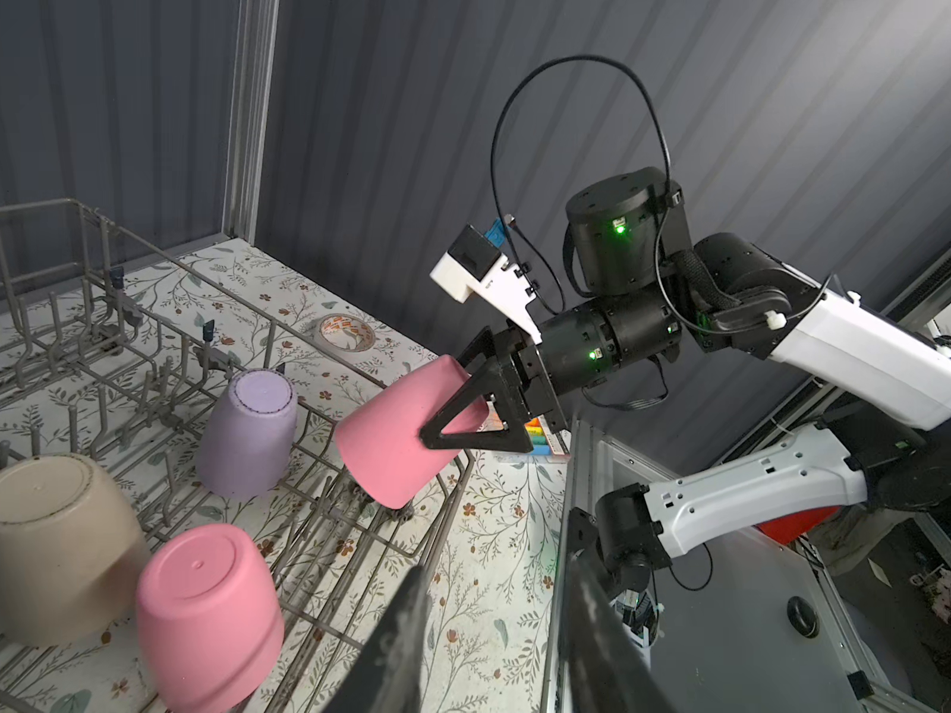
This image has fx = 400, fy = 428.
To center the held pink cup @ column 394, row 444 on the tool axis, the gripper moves 7 centimetres left and 10 centimetres down.
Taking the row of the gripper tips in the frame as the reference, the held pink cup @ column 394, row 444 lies above it.
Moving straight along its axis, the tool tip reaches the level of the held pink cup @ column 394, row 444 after 17 centimetres.
